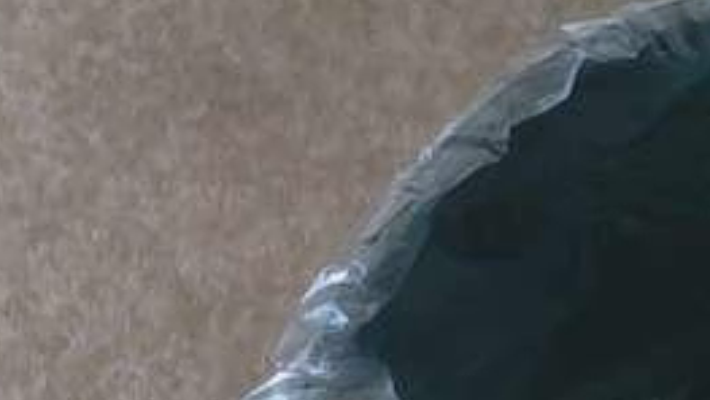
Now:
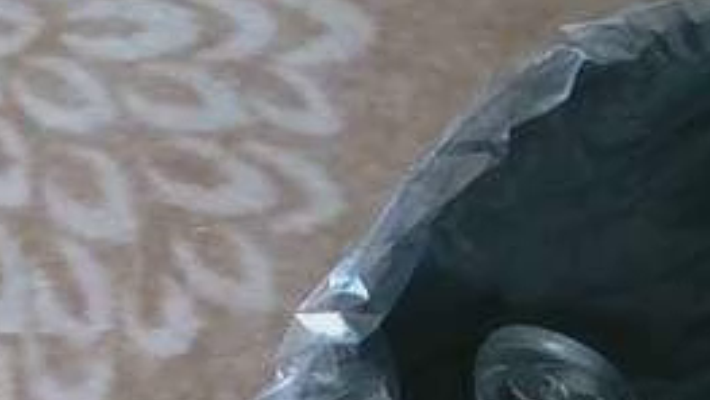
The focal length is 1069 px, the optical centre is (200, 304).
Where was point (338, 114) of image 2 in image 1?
out of view
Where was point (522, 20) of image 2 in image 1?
out of view
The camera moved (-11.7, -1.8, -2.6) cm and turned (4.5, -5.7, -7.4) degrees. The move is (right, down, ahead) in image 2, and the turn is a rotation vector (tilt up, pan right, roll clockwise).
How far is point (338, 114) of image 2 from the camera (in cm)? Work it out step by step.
Same point in image 1: out of view, so can't triangulate
Depth: about 52.9 cm
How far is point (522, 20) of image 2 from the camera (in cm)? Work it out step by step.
Same point in image 1: out of view, so can't triangulate
Depth: about 55.2 cm
